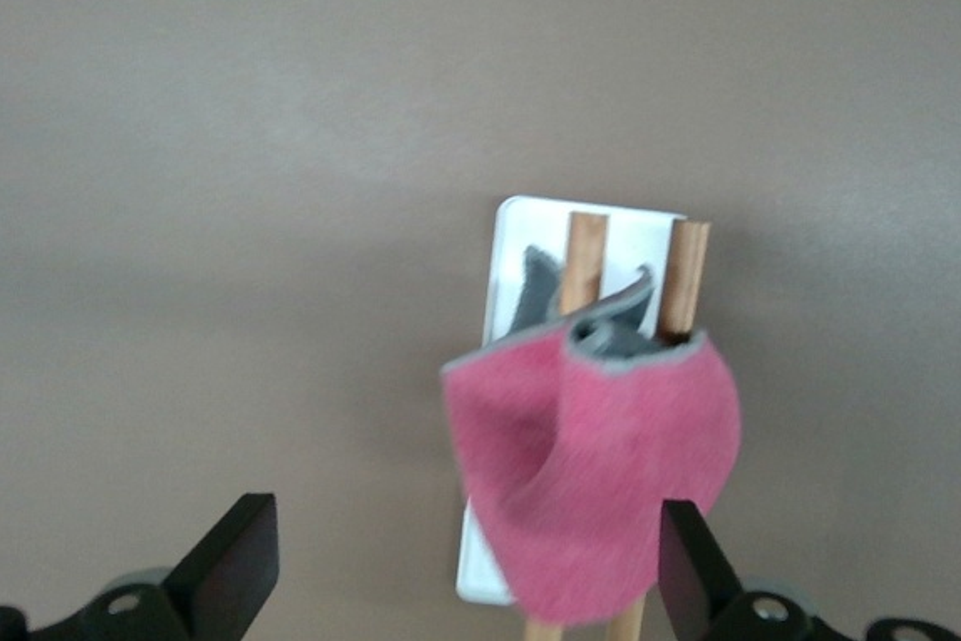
In the gripper's frame, what is the left/right and up/down move toward the white tray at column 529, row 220, in cm?
Right by 2.0 cm; up by 8.3 cm
Which way should I jog the tool to line it up with the crimson-pink cloth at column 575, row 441, left or right?
Right
How far away from the viewer does the white tray sit, in cm?
35.2 cm
Looking through the gripper camera, what's the vertical distance between the gripper's aim line and the crimson-pink cloth, in cm?
Up by 0.9 cm
